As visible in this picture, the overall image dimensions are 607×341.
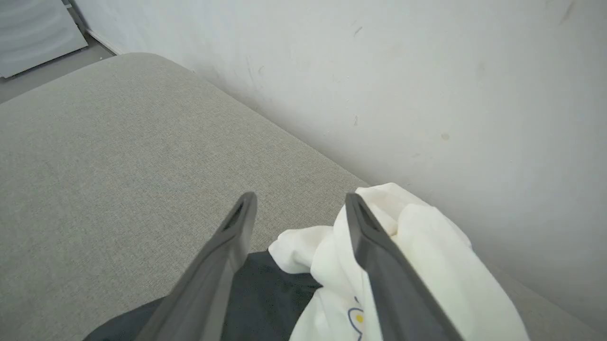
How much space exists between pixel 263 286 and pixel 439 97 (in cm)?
26.2

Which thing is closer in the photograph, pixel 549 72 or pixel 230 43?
pixel 549 72

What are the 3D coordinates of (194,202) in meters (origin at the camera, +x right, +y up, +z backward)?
(-0.113, -0.035, -0.247)

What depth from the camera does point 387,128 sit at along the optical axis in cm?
32.2

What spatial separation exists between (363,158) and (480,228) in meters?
0.19

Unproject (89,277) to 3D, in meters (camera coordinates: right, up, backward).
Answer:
(-0.181, -0.092, -0.193)

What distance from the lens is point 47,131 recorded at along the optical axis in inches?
11.90

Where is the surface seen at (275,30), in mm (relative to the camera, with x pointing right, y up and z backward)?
(-38, 207, -343)

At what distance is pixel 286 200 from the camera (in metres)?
0.26

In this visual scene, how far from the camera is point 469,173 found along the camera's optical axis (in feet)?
0.93

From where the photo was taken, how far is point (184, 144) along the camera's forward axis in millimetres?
304

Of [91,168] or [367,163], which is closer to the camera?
[91,168]

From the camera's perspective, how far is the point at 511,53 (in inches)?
7.48

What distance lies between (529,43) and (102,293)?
40.4cm

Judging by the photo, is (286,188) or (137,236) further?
(286,188)

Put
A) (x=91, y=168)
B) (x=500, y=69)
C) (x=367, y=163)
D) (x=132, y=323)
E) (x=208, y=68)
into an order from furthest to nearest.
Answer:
1. (x=208, y=68)
2. (x=367, y=163)
3. (x=91, y=168)
4. (x=500, y=69)
5. (x=132, y=323)

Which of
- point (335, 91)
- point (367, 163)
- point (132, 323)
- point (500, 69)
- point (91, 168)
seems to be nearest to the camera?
point (132, 323)

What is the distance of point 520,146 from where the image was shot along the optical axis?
8.97 inches

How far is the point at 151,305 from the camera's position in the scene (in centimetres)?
18.3

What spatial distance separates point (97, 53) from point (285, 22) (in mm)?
1556

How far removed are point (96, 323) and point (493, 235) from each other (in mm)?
448

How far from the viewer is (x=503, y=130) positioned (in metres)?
0.23

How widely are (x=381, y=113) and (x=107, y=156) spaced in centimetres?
35.0
